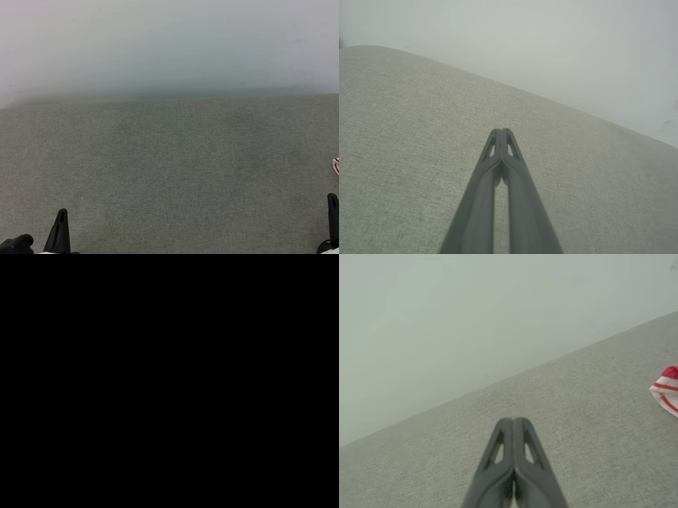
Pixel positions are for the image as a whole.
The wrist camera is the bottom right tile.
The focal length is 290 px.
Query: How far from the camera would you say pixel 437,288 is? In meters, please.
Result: 0.634 m.
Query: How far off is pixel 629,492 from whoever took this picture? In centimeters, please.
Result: 21.0 cm.
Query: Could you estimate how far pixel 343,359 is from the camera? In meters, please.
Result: 0.703 m.
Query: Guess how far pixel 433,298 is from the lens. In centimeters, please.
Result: 64.2 cm.
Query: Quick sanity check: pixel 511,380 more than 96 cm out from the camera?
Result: No.
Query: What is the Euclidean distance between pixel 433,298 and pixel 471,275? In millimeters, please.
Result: 98 mm.
